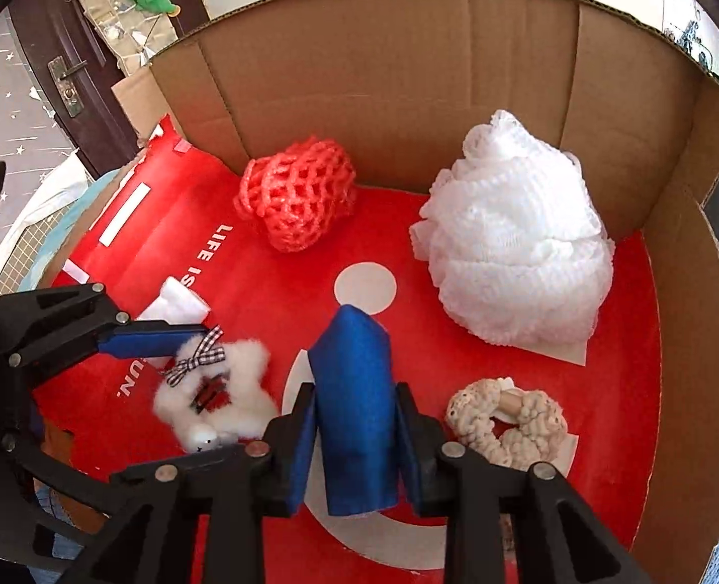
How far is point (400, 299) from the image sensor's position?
0.152 meters

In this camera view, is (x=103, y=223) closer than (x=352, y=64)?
No

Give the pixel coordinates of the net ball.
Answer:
(297, 194)

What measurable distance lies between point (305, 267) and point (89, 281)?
172 millimetres

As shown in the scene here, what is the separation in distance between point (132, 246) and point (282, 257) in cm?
12.6

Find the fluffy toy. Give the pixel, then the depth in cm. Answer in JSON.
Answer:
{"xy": [221, 393], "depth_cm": 12.4}

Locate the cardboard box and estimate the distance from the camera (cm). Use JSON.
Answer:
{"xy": [392, 66], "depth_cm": 12.4}

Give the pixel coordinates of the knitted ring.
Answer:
(508, 428)

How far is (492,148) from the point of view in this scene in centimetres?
9.5

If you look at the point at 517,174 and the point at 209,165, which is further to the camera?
the point at 209,165

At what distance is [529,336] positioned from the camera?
11.3 cm

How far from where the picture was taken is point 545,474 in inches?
2.35

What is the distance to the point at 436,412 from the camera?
4.72 inches

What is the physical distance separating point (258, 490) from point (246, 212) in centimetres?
12.1

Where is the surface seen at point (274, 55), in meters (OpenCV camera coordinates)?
(-0.048, -0.138, 0.135)

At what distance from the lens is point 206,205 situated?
8.61 inches

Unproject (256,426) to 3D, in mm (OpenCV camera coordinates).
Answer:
(-43, 56, 114)

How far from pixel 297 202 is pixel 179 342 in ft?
0.295

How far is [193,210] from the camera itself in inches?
8.38

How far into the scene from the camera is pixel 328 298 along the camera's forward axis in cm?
15.8

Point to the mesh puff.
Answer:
[513,247]

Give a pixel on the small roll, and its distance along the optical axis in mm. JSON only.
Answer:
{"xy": [176, 307], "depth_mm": 147}

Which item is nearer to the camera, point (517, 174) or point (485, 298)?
point (517, 174)
